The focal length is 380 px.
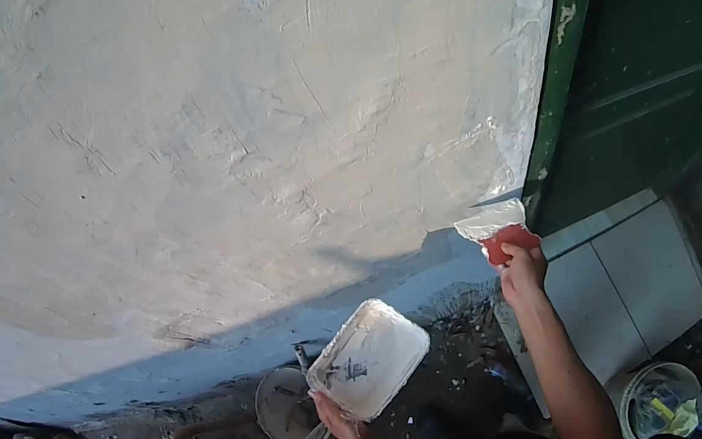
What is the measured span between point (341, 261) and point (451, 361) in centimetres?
98.8

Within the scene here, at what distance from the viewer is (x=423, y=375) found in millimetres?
1447

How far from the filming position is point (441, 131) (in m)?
0.435

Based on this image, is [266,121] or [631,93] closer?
[266,121]

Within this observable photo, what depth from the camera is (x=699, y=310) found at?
1062 millimetres

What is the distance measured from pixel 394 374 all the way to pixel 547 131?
1.486 feet

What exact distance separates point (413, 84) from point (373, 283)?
54.4 cm

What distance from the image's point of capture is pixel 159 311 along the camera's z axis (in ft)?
2.091

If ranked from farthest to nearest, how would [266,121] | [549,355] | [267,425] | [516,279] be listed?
[267,425]
[516,279]
[549,355]
[266,121]

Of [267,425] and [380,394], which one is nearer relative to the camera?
[380,394]

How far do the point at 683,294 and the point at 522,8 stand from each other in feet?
5.266

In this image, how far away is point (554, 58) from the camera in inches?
15.16

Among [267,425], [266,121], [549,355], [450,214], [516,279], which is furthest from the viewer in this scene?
[267,425]

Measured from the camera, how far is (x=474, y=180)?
22.33 inches

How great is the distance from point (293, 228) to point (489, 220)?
31.9 centimetres

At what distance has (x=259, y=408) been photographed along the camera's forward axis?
49.39 inches

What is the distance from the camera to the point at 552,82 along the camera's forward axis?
16.76 inches

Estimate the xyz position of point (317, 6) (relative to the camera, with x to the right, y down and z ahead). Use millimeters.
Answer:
(-34, -161, 256)

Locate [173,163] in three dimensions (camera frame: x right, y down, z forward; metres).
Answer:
(-0.185, -0.052, 0.351)

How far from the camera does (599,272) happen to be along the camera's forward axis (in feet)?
4.324

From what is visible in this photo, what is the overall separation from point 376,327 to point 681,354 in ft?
4.859

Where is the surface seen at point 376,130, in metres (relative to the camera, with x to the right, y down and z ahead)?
(0.026, -0.096, 0.401)
